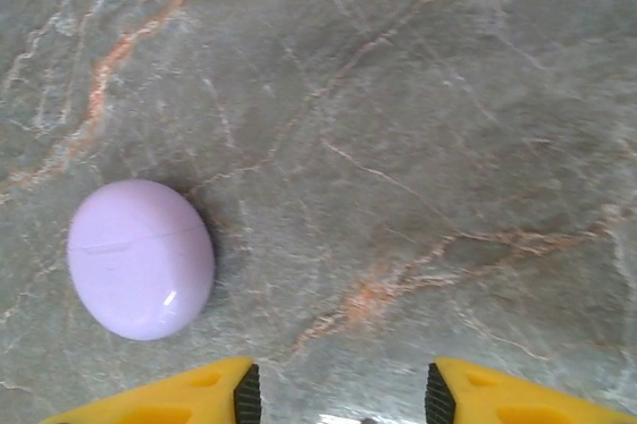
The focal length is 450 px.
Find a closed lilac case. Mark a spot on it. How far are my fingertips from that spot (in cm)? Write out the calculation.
Where the fingertips would meet: at (343, 377), depth ≈ 9.3 cm
Closed lilac case: at (141, 257), depth ≈ 12.4 cm
Forward = object depth - fingertip depth = 12.4 - 9.3 = 3.1 cm
Right of the fingertips ≈ -5.7 cm
Down from the fingertips ≈ -2.2 cm
Total distance = √(forward² + right² + down²) = √(3.1² + (-5.7)² + (-2.2)²) = 6.9 cm
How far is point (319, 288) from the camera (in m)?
0.127
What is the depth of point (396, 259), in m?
0.117
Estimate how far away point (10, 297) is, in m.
0.185
